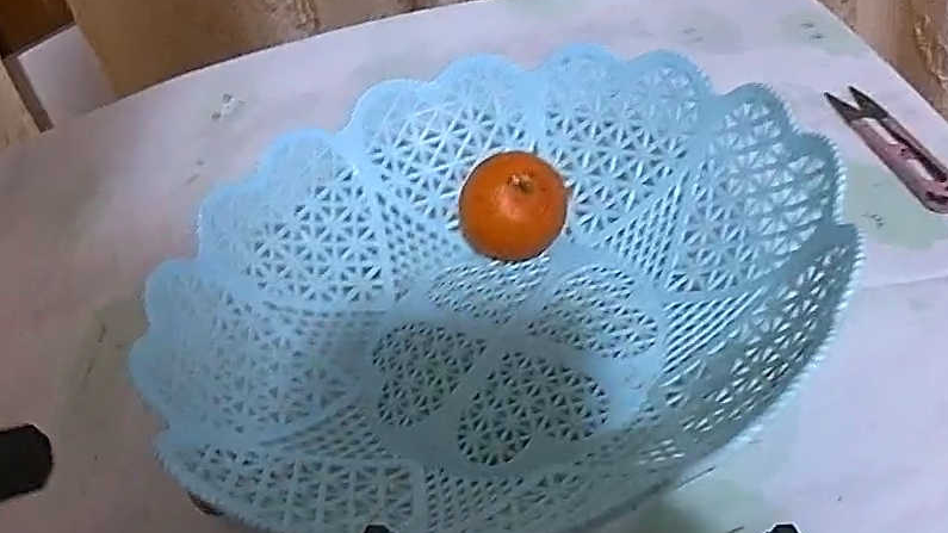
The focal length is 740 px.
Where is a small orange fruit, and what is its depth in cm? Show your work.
Position in the image: (512, 208)
Edges: (459, 206), (567, 206)
Size in the image = 567 - 459 = 108 px
True size ~ 3.8 cm
Distance = focal length * true size / size in the image = 740 * 3.8 / 108 = 26.0 cm
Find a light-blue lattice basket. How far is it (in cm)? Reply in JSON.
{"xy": [340, 369], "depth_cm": 23.8}
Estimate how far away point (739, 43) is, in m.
0.370
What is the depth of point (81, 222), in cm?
36.8
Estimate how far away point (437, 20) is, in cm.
43.0
